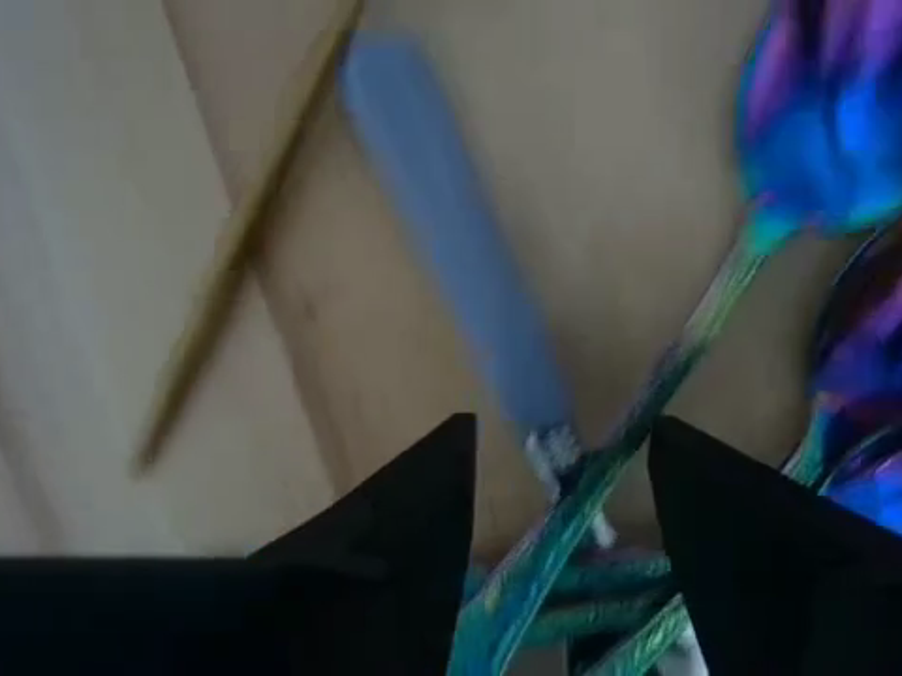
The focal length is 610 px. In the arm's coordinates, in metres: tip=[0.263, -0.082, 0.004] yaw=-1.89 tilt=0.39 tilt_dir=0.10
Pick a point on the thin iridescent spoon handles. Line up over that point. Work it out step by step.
Thin iridescent spoon handles: at (553, 532)
Spot straight below the gripper: (579, 439)
Error right in the image ≈ -0.006 m
Error up in the image ≈ -0.018 m
Image right, in the arm's axes = (cos(yaw), sin(yaw)) = (cos(-1.89), sin(-1.89)) = (-0.314, -0.949)
Image up, in the arm's axes = (-sin(yaw), cos(yaw)) = (0.949, -0.314)
Move = error right × image right + error up × image up = -0.006 × (-0.314, -0.949) + (-0.018) × (0.949, -0.314) = (-0.015, 0.011) m
Goal = tip + move = (0.263, -0.082) + (-0.015, 0.011) = (0.248, -0.071) m
Length of the move = √((-0.015)² + 0.011²) = 0.019 m
Lined up before the move (within 0.02 m)? 0.019 < 0.02, so yes
